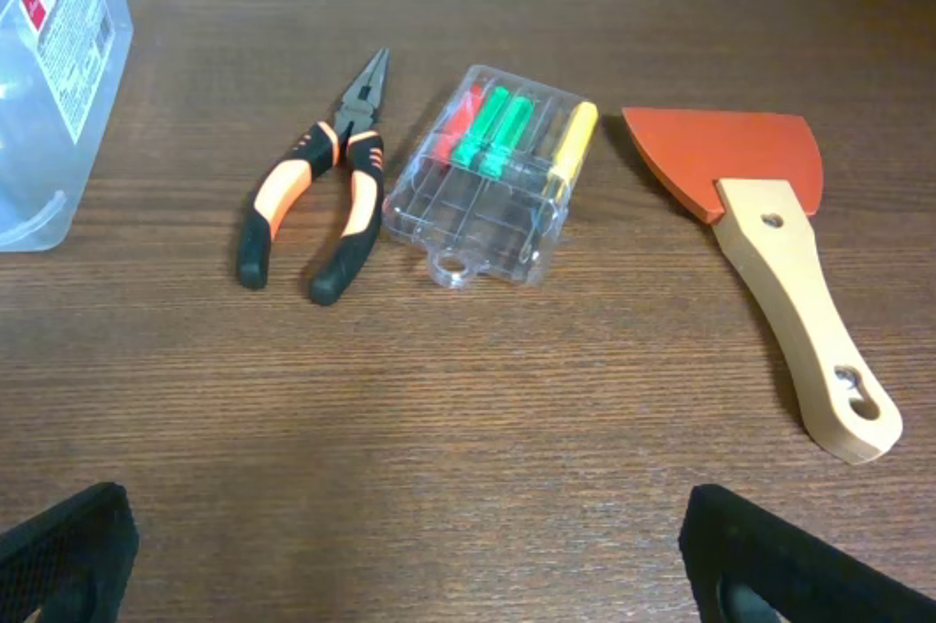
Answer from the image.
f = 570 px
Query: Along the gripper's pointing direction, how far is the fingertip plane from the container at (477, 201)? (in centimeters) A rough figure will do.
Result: approx. 19cm
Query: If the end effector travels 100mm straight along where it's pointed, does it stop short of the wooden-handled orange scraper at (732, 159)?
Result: yes
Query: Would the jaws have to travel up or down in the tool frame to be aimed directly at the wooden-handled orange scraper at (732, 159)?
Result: up
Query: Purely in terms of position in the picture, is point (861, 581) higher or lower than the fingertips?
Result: lower
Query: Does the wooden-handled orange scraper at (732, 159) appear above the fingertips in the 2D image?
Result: yes
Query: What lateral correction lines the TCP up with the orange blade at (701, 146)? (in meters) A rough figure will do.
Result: right: 0.14m
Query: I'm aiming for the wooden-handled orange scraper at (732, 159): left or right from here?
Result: right
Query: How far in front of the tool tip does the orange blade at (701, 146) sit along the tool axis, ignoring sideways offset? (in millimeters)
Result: approx. 213mm
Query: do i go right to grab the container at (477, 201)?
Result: yes
